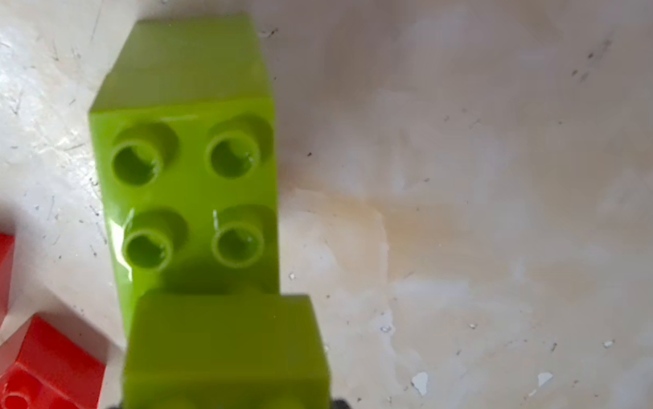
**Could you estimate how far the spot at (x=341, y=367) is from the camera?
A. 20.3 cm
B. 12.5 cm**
A.

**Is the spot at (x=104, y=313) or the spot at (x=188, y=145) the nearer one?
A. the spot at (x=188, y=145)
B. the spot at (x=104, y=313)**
A.

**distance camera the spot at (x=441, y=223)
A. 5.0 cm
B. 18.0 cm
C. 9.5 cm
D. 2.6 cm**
B.

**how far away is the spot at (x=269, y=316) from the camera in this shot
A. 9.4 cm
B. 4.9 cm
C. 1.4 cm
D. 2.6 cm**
A.

